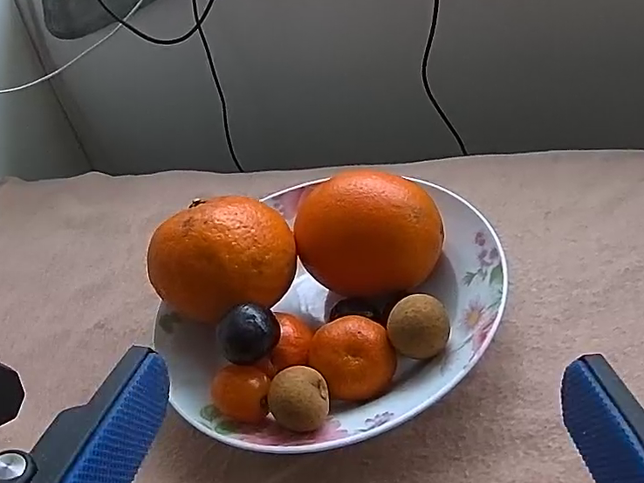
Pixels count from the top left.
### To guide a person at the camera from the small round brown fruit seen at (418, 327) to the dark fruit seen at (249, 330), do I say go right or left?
Left

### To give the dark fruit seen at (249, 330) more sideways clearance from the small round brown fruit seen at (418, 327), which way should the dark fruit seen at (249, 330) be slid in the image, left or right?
Left

